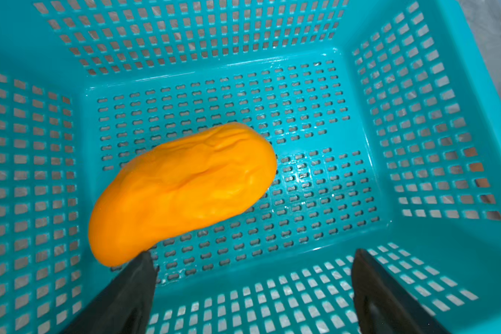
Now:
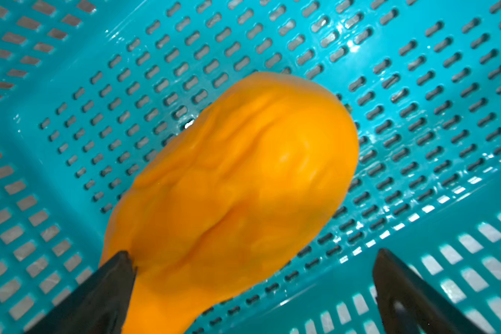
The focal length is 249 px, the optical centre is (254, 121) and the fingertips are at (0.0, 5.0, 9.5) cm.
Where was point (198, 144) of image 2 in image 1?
[208, 136]
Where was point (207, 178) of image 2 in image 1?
[207, 149]
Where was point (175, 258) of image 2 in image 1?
[170, 184]
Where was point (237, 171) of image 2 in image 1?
[221, 153]
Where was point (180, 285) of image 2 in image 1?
[159, 207]
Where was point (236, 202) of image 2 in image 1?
[216, 164]
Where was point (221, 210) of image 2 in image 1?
[209, 165]
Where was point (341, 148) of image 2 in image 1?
[266, 164]
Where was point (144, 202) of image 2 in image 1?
[165, 153]
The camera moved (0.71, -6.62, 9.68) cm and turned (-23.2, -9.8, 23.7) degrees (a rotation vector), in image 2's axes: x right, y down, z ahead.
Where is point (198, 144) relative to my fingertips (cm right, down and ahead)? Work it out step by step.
Match in image 1: (208, 136)
Lens distortion: small
Corrected for the turn = (208, 136) rotated by (23.2, 9.8, -23.7) degrees = (238, 44)
Parallax in y = 44 - 144 = -100 px
Pixels from centre = 44 - 121 = -77 px
Depth = (focal length · move down - pixels from centre · move ahead) / parallax = (249 · (-6.62) - (-77) · 9.68) / (-100) = (-1648.38 - (-745.36)) / (-100) = -903.02 / (-100) = 9.0 cm
Right of the camera = (x - centre x) · depth / focal length = (198 - 254) · 9.0 / 249 = -2.0 cm
Down from the camera = (y - centre y) · depth / focal length = (144 - 121) · 9.0 / 249 = 0.8 cm
From the fingertips = (right, down, depth) - fingertips = (-2.0, 0.8, 9.0) - (0.0, 5.0, 9.5) = (-2.0, -4.2, -0.5) cm
Between the fingers? no
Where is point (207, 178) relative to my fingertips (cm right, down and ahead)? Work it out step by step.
Match in image 1: (207, 149)
Lens distortion: small
Corrected for the turn = (207, 149) rotated by (23.2, 9.8, -23.7) degrees = (243, 57)
Parallax in y = 57 - 178 = -121 px
Pixels from centre = 57 - 121 = -64 px
Depth = (focal length · move down - pixels from centre · move ahead) / parallax = (249 · (-6.62) - (-64) · 9.68) / (-121) = (-1648.38 - (-619.52)) / (-121) = -1028.86 / (-121) = 8.5 cm
Right of the camera = (x - centre x) · depth / focal length = (207 - 254) · 8.5 / 249 = -1.6 cm
Down from the camera = (y - centre y) · depth / focal length = (178 - 121) · 8.5 / 249 = 1.9 cm
From the fingertips = (right, down, depth) - fingertips = (-1.6, 1.9, 8.5) - (0.0, 5.0, 9.5) = (-1.6, -3.1, -1.0) cm
Between the fingers? no
